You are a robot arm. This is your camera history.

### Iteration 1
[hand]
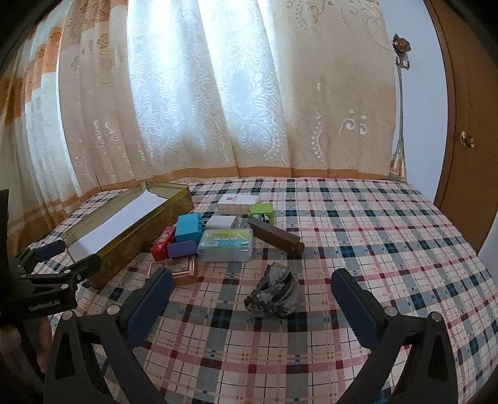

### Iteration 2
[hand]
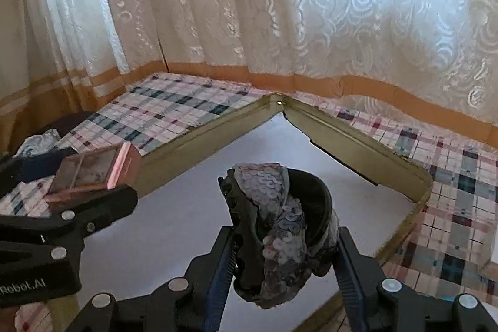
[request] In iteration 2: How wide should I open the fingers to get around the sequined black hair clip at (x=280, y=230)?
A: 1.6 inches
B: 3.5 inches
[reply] A: 1.6 inches
